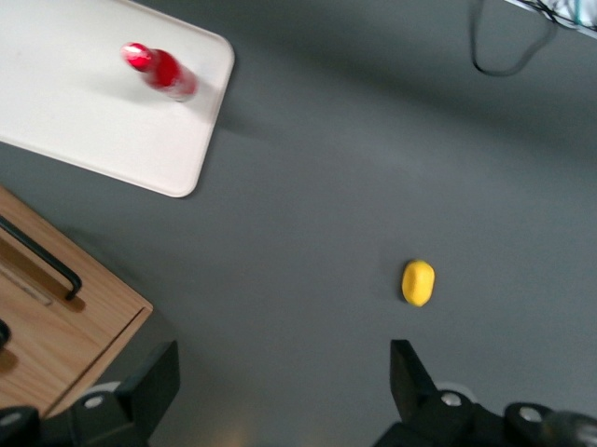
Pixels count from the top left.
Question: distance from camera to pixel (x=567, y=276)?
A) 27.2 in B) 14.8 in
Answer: A

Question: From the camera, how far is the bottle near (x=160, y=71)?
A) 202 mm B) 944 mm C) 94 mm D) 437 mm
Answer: D

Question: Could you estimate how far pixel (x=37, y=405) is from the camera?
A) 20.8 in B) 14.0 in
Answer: B

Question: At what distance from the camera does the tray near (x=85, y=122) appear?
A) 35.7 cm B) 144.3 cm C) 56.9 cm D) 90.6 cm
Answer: C

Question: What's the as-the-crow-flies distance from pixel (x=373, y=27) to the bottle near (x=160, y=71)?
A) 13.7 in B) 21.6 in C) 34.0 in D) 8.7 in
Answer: A

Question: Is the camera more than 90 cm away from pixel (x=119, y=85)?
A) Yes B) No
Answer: B

